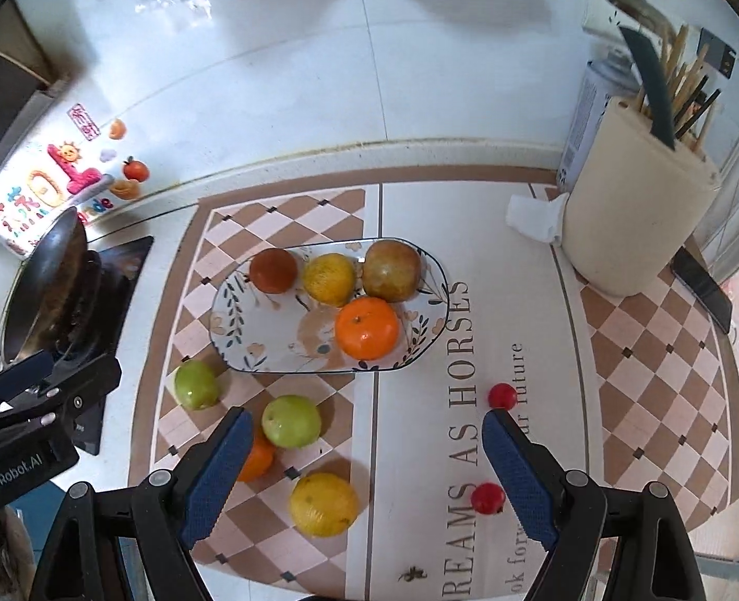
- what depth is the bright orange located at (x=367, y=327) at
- 295 millimetres
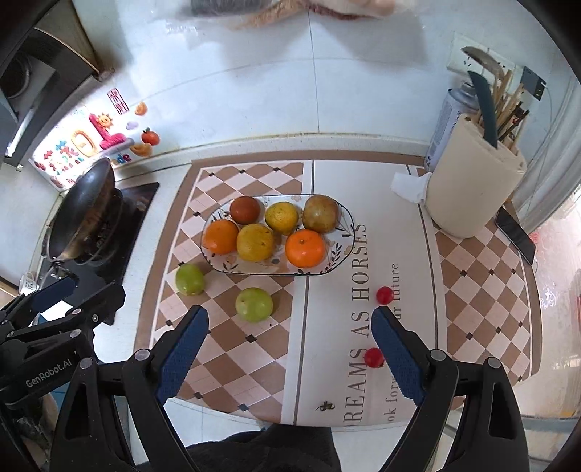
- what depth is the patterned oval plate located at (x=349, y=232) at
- 374 millimetres
